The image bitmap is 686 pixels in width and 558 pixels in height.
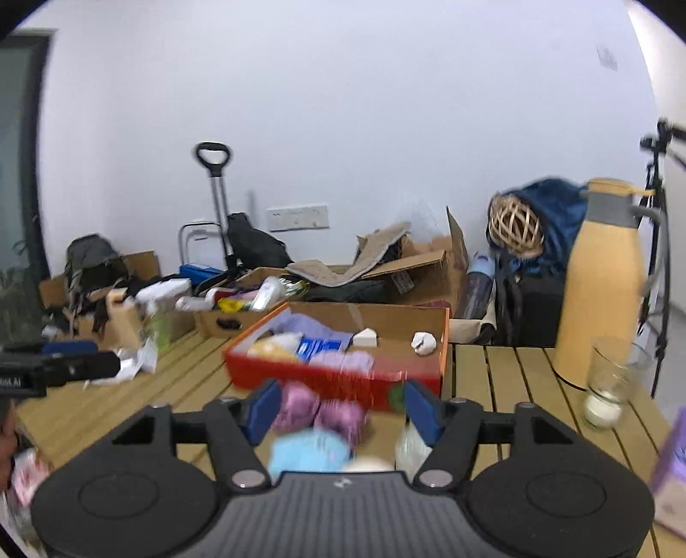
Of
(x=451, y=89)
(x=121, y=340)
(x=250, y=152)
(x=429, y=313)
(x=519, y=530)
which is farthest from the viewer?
(x=250, y=152)

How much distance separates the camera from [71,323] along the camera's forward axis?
1.031 m

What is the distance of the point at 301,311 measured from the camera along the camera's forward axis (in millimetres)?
645

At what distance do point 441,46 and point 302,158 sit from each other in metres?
0.670

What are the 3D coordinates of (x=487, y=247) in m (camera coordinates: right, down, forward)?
(0.481, -0.212, 0.989)

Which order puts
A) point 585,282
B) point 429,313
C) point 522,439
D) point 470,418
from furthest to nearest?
point 429,313, point 585,282, point 470,418, point 522,439

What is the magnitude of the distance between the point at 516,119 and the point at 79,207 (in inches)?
87.29

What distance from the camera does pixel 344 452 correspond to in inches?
12.34

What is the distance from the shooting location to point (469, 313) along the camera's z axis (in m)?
0.644

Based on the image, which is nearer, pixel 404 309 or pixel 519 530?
pixel 519 530

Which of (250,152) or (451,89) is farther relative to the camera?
(250,152)

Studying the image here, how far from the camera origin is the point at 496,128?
83.8 cm

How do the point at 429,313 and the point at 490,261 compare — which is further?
the point at 490,261

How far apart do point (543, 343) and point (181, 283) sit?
2.925 ft

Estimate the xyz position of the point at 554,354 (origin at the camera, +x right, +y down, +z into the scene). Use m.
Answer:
(0.345, 0.072, 0.440)

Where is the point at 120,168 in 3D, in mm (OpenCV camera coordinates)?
(-1240, -781, 1312)

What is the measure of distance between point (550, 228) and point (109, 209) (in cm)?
208.6

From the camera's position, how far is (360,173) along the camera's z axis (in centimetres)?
103.6

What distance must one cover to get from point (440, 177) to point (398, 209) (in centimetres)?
18.4

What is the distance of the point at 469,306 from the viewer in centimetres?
65.4

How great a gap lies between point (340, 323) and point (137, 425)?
0.556 meters

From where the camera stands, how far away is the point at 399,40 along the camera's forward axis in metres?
0.808

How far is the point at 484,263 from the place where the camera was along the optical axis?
0.685m
